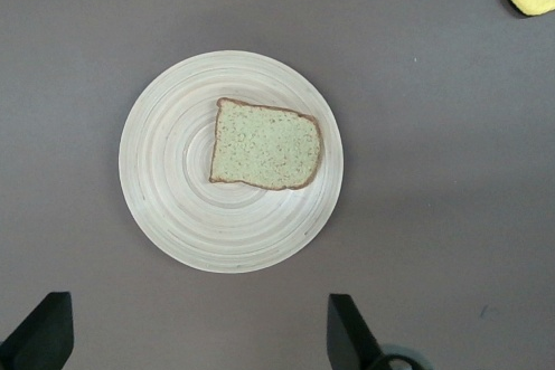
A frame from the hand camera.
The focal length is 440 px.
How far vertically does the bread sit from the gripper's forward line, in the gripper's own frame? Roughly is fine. Up 4 centimetres.
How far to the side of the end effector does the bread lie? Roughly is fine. Right 6 centimetres.
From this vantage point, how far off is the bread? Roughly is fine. 58 centimetres.
